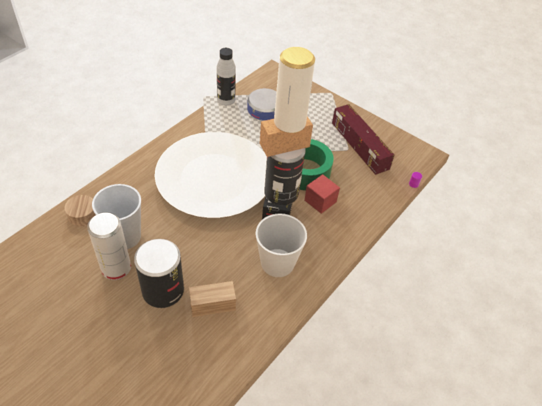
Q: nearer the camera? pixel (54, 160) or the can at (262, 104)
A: the can at (262, 104)
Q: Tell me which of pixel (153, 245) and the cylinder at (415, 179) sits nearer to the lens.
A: pixel (153, 245)
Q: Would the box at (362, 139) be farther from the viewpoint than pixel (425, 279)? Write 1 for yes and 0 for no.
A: 0
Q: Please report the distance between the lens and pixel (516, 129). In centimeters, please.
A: around 235 cm
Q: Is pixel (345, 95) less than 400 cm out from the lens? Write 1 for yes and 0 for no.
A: 1
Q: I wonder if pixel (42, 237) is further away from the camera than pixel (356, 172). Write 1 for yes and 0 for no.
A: 0
